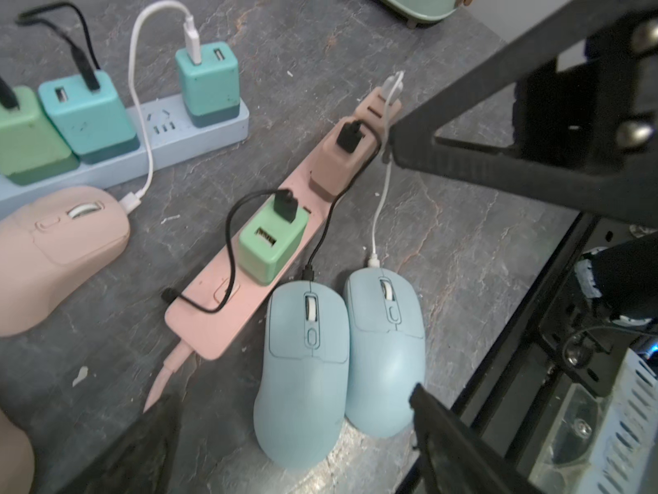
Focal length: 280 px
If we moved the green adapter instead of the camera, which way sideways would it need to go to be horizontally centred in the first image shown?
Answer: Right
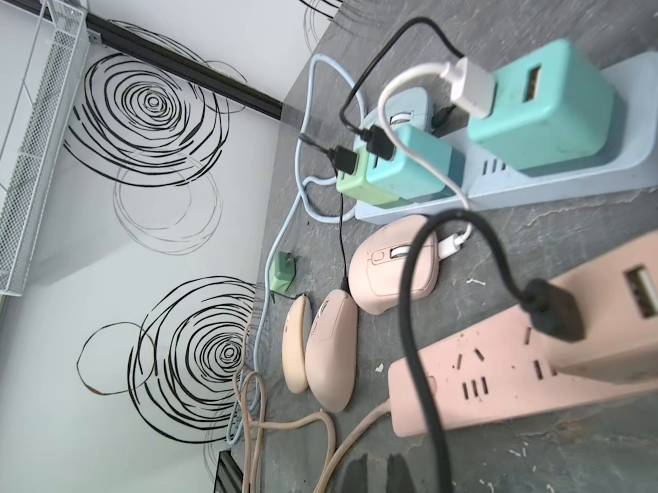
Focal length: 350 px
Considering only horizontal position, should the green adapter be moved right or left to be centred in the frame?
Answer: Left
